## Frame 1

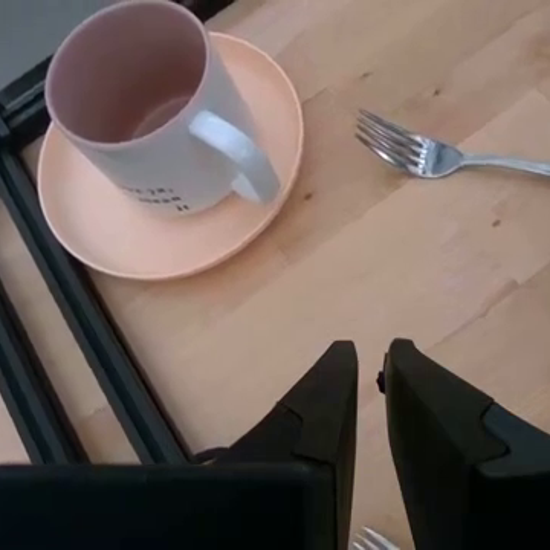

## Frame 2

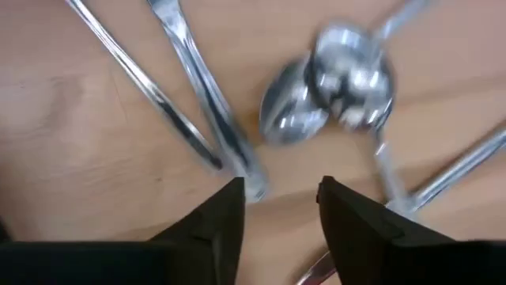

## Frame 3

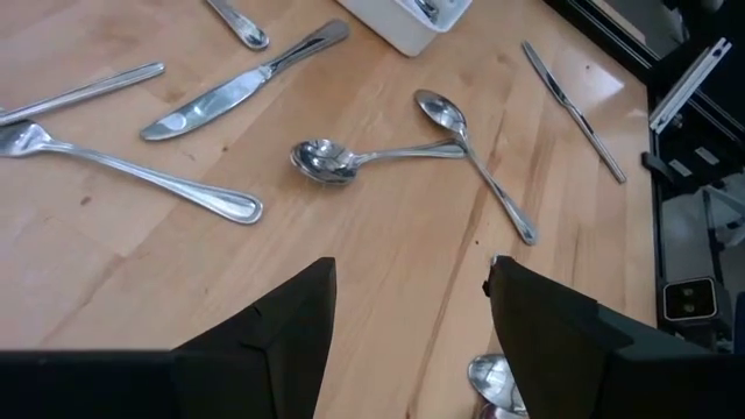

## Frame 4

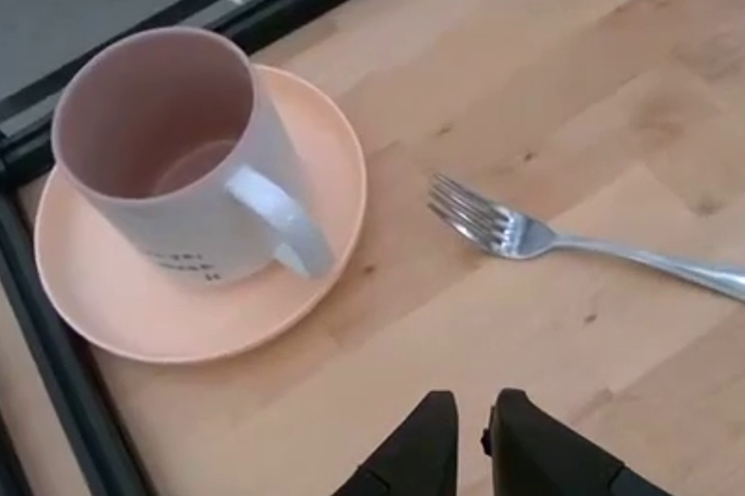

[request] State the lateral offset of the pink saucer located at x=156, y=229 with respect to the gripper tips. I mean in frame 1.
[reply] 11.8 centimetres left or so.
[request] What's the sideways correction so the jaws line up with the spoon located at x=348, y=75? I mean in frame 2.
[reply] Approximately 3.9 centimetres right.
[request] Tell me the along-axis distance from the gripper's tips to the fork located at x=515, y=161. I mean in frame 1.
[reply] 21.5 centimetres or so.
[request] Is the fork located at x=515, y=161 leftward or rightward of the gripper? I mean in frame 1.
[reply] Right!
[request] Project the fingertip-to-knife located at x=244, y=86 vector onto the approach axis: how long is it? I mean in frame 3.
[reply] 20.0 centimetres from the fingertips.
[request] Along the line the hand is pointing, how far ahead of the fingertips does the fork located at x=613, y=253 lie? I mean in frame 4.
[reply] 21.1 centimetres from the fingertips.
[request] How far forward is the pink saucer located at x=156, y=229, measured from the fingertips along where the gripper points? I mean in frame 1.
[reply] 22.2 centimetres ahead.
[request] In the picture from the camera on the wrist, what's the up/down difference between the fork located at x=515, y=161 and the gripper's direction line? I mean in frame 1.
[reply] Should be 2.1 centimetres up.
